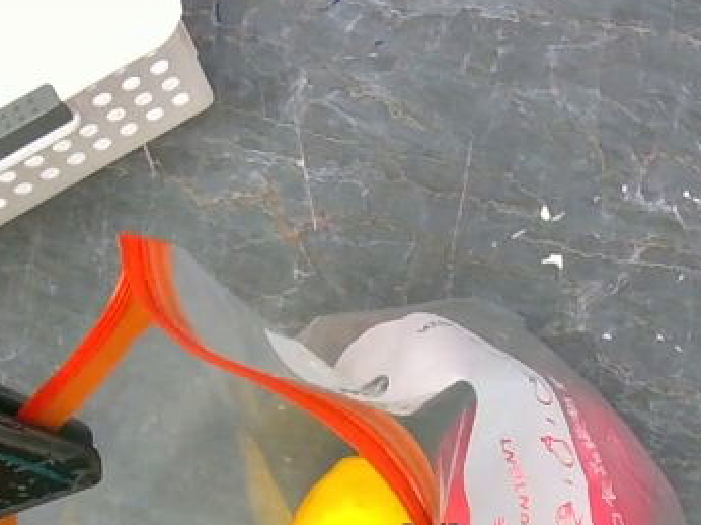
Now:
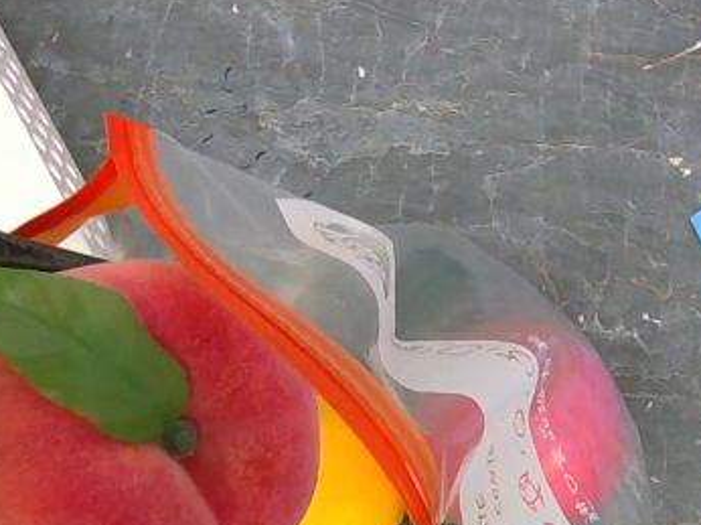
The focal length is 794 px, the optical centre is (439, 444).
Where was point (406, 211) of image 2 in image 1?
[469, 69]
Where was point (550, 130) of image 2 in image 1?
[615, 12]
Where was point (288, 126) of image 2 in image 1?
out of view
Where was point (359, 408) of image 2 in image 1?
moved
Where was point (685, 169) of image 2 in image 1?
out of view
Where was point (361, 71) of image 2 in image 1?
out of view
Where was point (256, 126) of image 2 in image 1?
out of view
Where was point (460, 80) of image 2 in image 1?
out of view
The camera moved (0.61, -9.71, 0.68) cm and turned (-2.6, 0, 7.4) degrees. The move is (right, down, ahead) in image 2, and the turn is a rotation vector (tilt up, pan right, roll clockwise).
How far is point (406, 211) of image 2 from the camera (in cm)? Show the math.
Same point in image 1: (469, 69)
Lens distortion: small
Corrected for the turn = (469, 69) rotated by (2.6, 0, -7.4) degrees = (418, 23)
Shift in y = 23 - 211 = -188 px
Pixels from centre = 23 - 444 = -421 px
Depth = (focal length * move down - pixels from centre * move ahead) / shift = (794 * (-9.71) - (-421) * 0.68) / (-188) = (-7709.74 - (-286.28)) / (-188) = -7423.46 / (-188) = 39.5 cm
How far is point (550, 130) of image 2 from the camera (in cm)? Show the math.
Same point in image 1: (615, 12)
Lens distortion: small
Corrected for the turn = (615, 12) rotated by (2.6, 0, -7.4) degrees = (559, -56)
Shift in y = -56 - 130 = -186 px
Pixels from centre = -56 - 444 = -500 px
Depth = (focal length * move down - pixels from centre * move ahead) / shift = (794 * (-9.71) - (-500) * 0.68) / (-186) = (-7709.74 - (-340)) / (-186) = -7369.74 / (-186) = 39.6 cm
